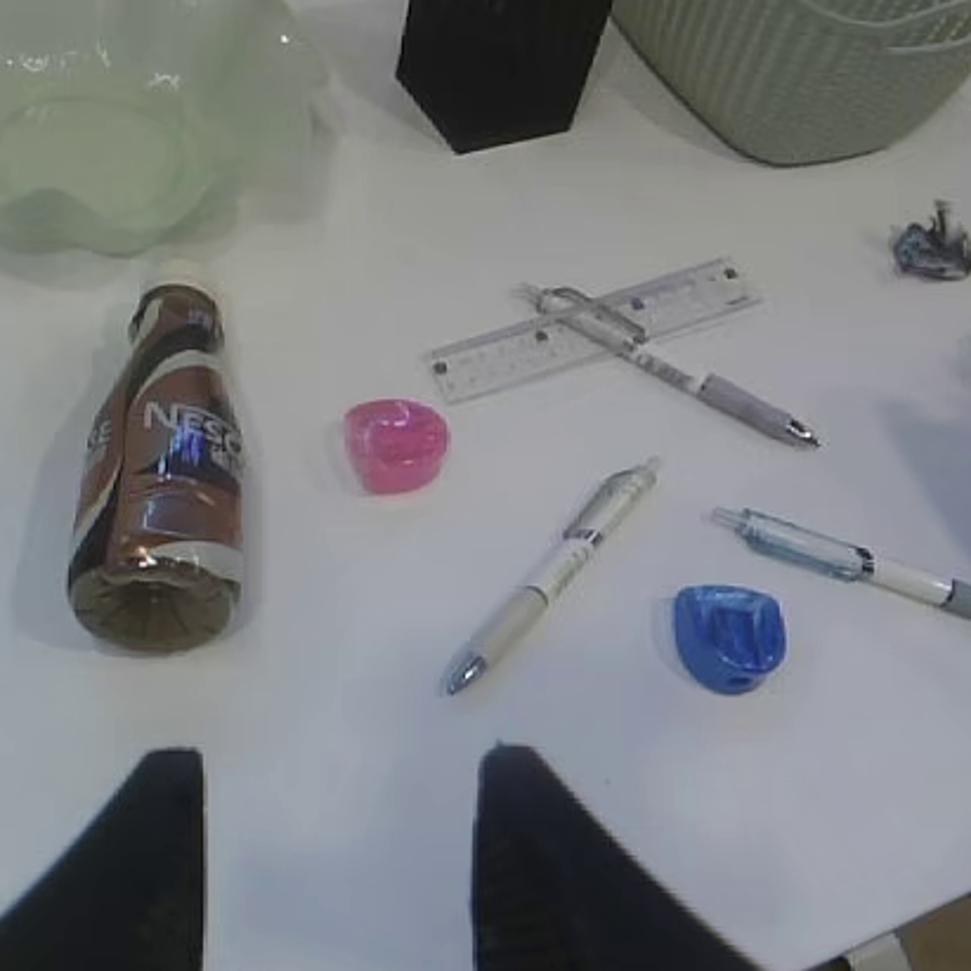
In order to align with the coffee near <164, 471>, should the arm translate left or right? It's left for the coffee near <164, 471>.
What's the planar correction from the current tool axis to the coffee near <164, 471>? Move 5.6 cm left and 4.9 cm down.
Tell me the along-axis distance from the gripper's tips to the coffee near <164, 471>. I'd say 26.7 cm.
